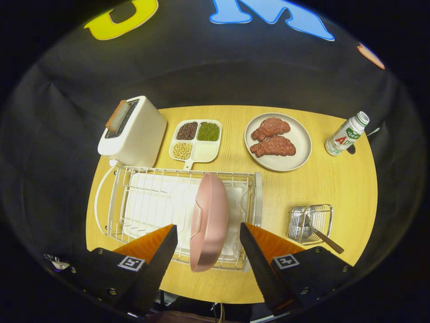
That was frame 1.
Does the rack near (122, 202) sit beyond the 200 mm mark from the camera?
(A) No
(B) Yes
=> B
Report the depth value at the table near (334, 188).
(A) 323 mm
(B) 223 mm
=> A
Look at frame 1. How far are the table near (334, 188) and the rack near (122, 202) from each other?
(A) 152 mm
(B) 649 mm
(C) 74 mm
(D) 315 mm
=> B
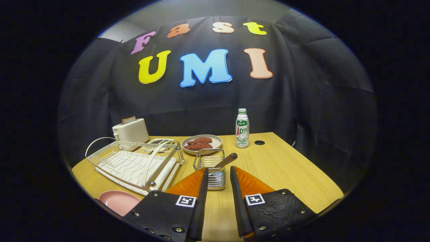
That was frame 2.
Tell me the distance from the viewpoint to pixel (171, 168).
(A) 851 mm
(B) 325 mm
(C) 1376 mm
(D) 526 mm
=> B
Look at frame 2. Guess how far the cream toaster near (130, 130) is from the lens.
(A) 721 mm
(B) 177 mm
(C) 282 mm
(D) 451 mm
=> D
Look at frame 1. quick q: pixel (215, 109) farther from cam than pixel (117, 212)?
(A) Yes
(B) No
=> A
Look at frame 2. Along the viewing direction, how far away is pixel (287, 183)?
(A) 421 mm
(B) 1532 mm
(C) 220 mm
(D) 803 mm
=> C
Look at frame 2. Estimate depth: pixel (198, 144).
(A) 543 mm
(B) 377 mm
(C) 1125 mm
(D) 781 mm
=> A
